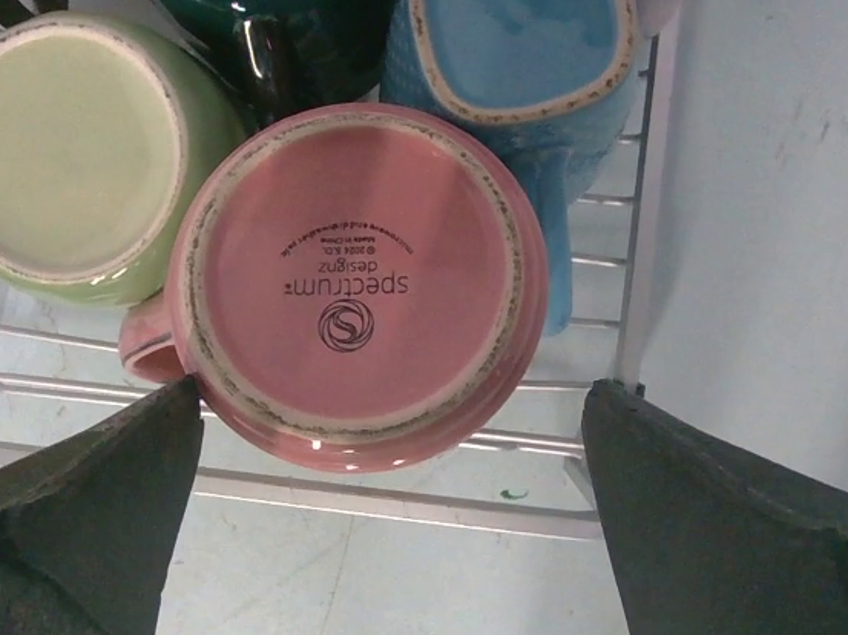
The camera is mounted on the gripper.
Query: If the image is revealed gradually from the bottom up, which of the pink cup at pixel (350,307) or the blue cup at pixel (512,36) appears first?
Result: the pink cup
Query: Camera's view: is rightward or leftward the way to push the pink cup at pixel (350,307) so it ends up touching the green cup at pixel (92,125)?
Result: leftward
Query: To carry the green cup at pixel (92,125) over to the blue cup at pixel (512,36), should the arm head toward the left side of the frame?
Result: no
